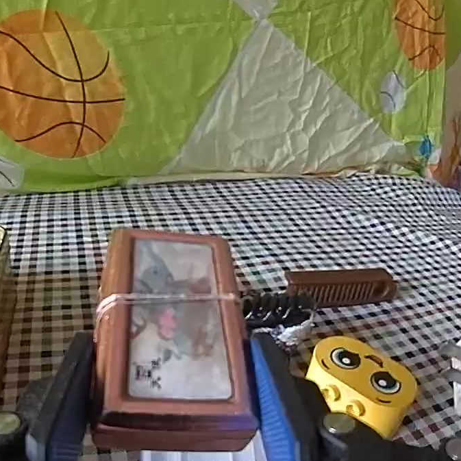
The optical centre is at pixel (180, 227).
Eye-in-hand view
Prompt: pos of the brown comb relative to cam, x right, y down, z forward, in centimetres
Response: (11.3, 3.6, 28.4)

